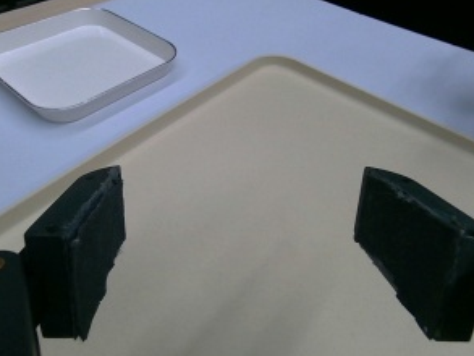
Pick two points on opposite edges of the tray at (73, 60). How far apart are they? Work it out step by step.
Real span ~ 15.5 cm
Opposite edges: (8, 85), (161, 38)
Apparent span = sqrt((161 - 8)**2 + (85 - 38)**2) = 160 px
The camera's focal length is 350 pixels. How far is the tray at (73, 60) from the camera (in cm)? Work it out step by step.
Depth = focal length * real span / apparent span = 350 * 15.5 / 160 = 33.9 cm
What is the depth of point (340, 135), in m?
0.305
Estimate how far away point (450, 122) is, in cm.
33.5
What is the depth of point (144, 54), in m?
0.378
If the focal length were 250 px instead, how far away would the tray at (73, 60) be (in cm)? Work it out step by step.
Depth = focal length * real span / apparent span = 250 * 15.5 / 160 = 24.2 cm
